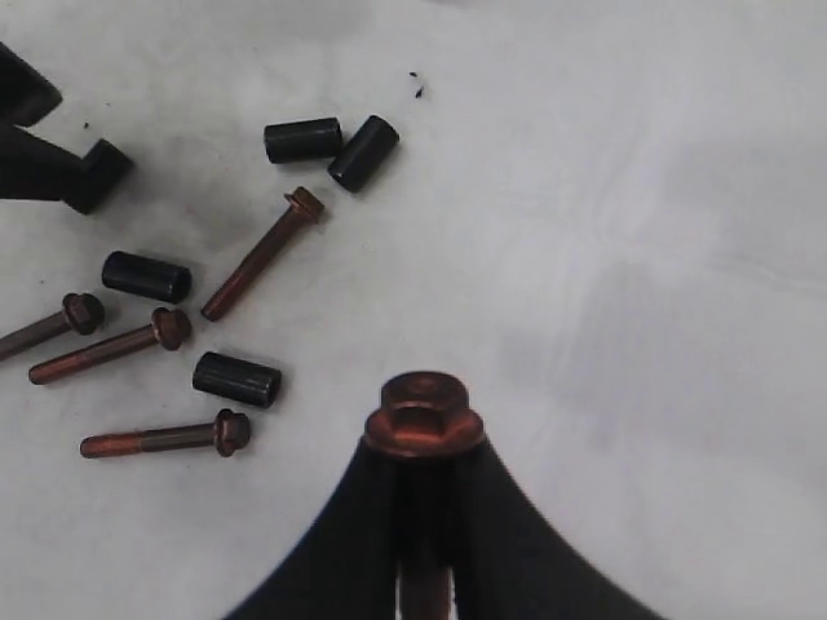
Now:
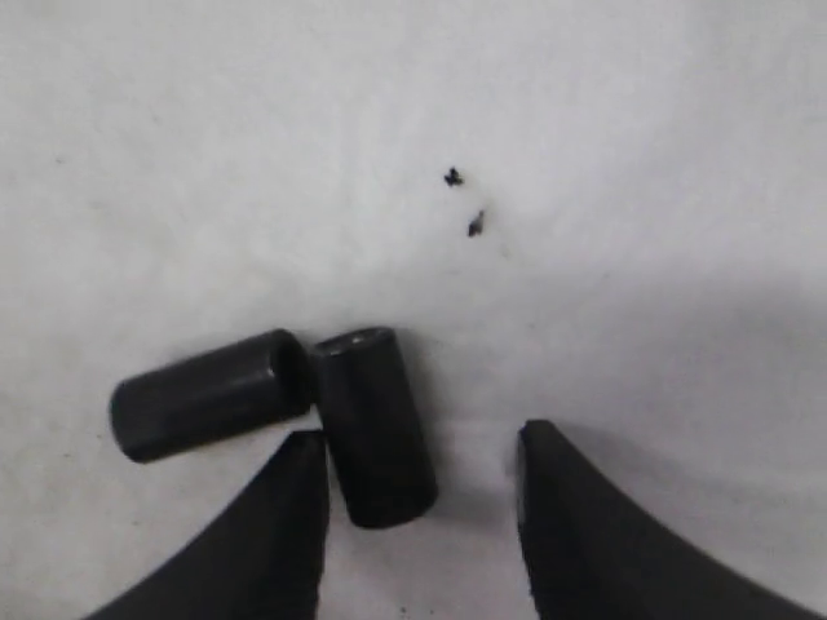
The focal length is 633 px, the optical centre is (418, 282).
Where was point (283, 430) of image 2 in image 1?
[328, 171]
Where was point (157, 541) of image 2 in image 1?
[261, 215]
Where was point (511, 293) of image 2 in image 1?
[430, 125]
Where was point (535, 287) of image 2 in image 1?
[440, 124]
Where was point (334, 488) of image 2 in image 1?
[346, 194]
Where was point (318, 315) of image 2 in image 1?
[352, 126]
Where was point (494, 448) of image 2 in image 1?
[415, 184]
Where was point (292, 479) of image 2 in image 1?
on the gripper
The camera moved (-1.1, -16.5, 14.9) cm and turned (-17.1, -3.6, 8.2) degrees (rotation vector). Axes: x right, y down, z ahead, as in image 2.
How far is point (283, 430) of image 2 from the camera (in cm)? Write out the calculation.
In image 1: (328, 171)
Lens distortion: small
With the camera's turn undone = (328, 171) rotated by (17.1, 3.6, -8.2) degrees = (331, -25)
Shift in y = -25 − 430 = -455 px
Pixels from centre = -25 − 282 = -307 px
Depth = (focal length × move down − pixels from centre × move ahead) / shift = (633 × (-16.5) − (-307) × 14.9) / (-455) = (-10444.5 − (-4574.3)) / (-455) = -5870.2 / (-455) = 12.9 cm
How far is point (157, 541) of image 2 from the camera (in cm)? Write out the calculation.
In image 1: (261, 215)
Lens distortion: small
With the camera's turn undone = (261, 215) rotated by (17.1, 3.6, -8.2) degrees = (270, 37)
Shift in y = 37 − 541 = -504 px
Pixels from centre = 37 − 282 = -245 px
Depth = (focal length × move down − pixels from centre × move ahead) / shift = (633 × (-16.5) − (-245) × 14.9) / (-504) = (-10444.5 − (-3650.5)) / (-504) = -6794 / (-504) = 13.5 cm
